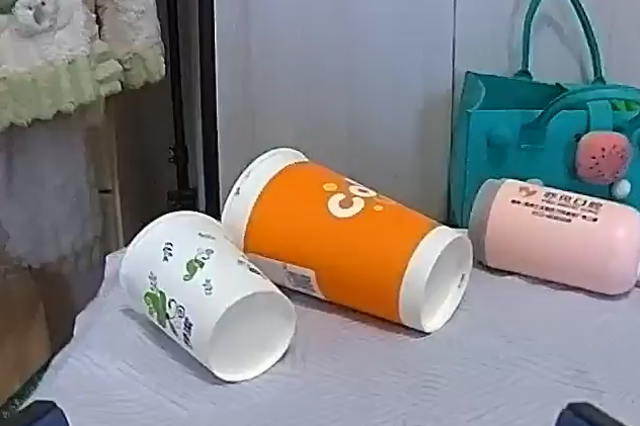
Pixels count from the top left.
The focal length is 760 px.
the orange cup seen at [325, 235]_width:
70 mm.
the orange cup seen at [325, 235] longest dimension:
155 mm.
the white paper cup seen at [184, 271] long side:
102 mm.
nearest pick (the white paper cup seen at [184, 271], the teal felt bag):
The white paper cup.
